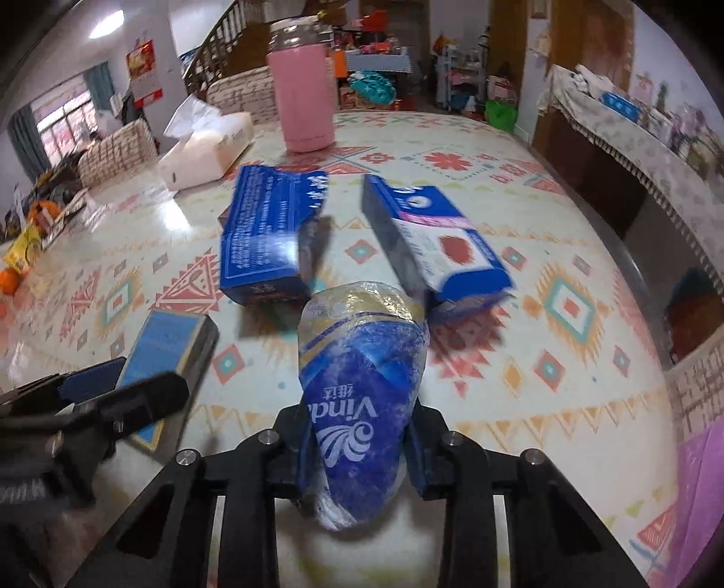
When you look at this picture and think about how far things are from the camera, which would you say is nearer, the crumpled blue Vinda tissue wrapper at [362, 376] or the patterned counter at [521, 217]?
the crumpled blue Vinda tissue wrapper
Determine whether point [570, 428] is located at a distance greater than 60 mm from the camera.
yep
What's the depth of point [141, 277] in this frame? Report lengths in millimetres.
200 mm
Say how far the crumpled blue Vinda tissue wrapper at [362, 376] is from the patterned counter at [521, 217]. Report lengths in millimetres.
217 mm
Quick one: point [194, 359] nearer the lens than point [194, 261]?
yep
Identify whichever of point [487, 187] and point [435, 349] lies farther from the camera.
point [487, 187]
